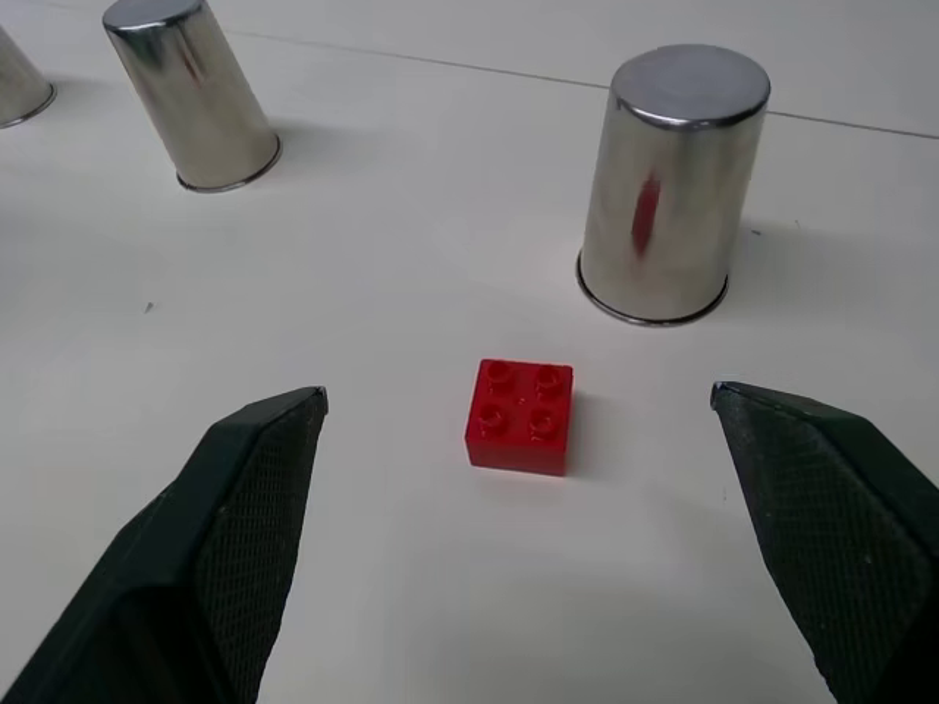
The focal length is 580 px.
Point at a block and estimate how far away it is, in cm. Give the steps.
Position in the image: (521, 418)
Edge pixels: (514, 469), (524, 361)
Apparent size = √((524 - 514)² + (469 - 361)²) = 108 px
Physical size ≈ 3.4 cm
Depth = focal length · physical size / apparent size = 580 · 3.4 / 108 = 18.3 cm
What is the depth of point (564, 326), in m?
0.219
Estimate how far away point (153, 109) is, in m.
0.270
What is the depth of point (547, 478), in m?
0.181
